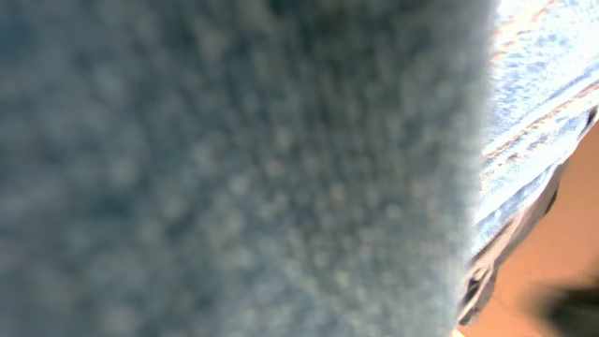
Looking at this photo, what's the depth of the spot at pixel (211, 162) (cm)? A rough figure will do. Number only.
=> 6
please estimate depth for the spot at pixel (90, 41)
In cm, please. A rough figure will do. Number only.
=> 5
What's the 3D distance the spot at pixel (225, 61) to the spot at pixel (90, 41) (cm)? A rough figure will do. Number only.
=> 2
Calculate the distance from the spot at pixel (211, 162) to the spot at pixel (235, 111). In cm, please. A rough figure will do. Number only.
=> 1
